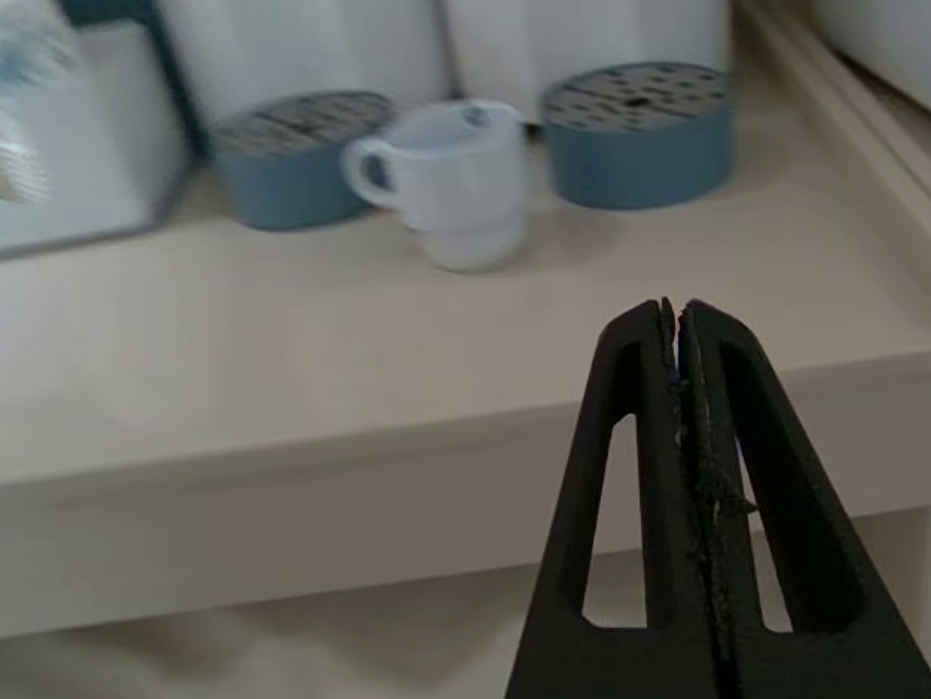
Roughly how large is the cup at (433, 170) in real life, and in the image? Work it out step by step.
Actual span ≈ 9.2 cm
Edges: (430, 106), (439, 265)
Apparent span = √((439 − 430)² + (265 − 106)²) = 159 px
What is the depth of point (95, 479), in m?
0.43
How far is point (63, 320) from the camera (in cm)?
54.7
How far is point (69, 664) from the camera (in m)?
0.74
